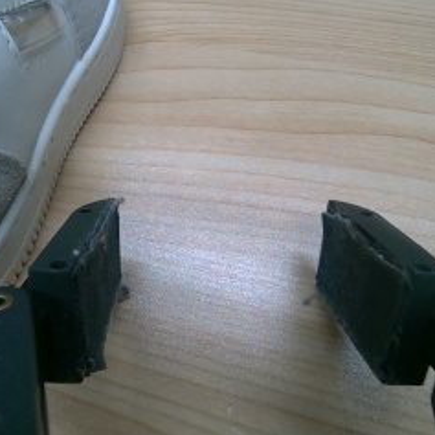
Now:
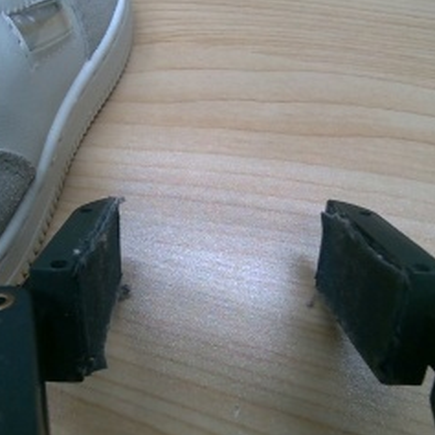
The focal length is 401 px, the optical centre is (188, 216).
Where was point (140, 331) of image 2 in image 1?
[133, 329]
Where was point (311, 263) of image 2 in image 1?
[308, 262]
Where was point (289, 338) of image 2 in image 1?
[281, 335]
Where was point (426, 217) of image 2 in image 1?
[418, 213]
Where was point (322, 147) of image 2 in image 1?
[314, 145]
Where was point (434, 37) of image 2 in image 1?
[425, 34]
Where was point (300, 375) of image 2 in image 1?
[292, 371]
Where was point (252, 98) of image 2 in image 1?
[244, 96]
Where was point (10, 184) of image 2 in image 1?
[0, 184]
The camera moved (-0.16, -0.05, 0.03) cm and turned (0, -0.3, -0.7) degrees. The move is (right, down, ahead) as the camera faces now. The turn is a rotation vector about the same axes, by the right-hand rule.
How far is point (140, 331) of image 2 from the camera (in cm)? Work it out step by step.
Match in image 1: (133, 329)
Lens distortion: small
Without the rotation = (133, 329) rotated by (0, 0.3, 0.7) degrees = (134, 328)
Disparity in x = 134 − 140 = -6 px, too small to triangulate
Estimated depth ≈ 10.1 cm
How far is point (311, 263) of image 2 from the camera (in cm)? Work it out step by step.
Match in image 1: (308, 262)
Lens distortion: small
Without the rotation = (308, 262) rotated by (0, 0.3, 0.7) degrees = (310, 264)
Disparity in x = 310 − 311 = -1 px, too small to triangulate
Estimated depth ≈ 11.1 cm
